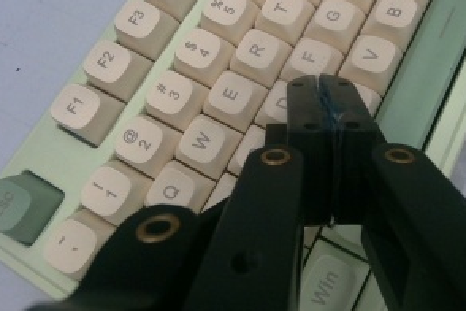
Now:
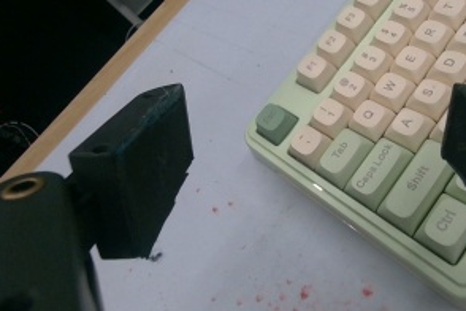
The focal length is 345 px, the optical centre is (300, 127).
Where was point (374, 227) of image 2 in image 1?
out of view
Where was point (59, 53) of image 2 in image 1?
out of view
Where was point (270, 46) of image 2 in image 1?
[35, 38]
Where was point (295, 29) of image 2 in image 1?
[75, 10]
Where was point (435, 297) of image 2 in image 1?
out of view
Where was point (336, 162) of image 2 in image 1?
hidden
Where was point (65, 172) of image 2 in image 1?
out of view
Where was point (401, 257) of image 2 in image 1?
out of view
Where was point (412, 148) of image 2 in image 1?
hidden
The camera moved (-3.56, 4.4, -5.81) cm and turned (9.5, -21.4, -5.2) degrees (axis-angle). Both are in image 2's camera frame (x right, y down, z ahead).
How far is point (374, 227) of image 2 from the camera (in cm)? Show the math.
Match in image 1: out of view, so can't triangulate
Estimated depth ≈ 15.1 cm
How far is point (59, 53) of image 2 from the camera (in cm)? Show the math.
Match in image 1: out of view, so can't triangulate
Estimated depth ≈ 144.1 cm
